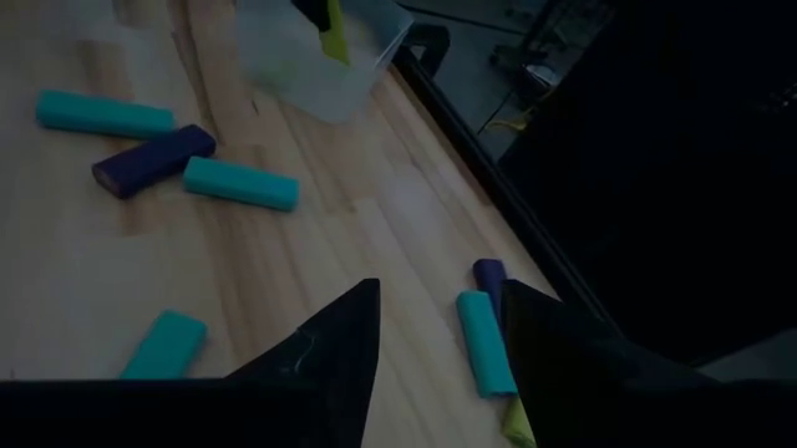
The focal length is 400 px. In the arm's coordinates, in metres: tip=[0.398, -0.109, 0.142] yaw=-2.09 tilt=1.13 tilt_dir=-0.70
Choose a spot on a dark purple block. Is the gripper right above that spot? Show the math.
Dark purple block: pixel (126, 173)
Going straight down, the gripper lands at: (316, 440)
Offset right in the picture ≈ -0.145 m
Offset up in the picture ≈ 0.135 m
Picture right, in the arm's axes = (cos(yaw), sin(yaw)) = (cos(-2.09), sin(-2.09)) = (-0.496, -0.868)
Picture up, in the arm's axes = (-sin(yaw), cos(yaw)) = (0.868, -0.496)
Move = offset right * picture right + offset up * picture up = -0.145 * (-0.496, -0.868) + 0.135 * (0.868, -0.496) = (0.189, 0.059) m
Goal = tip + move = (0.398, -0.109) + (0.189, 0.059) = (0.587, -0.050) m
Length of the move = sqrt(0.189^2 + 0.059^2) = 0.198 m
Lined up (within 0.02 m)? 0.198 >= 0.02, so no
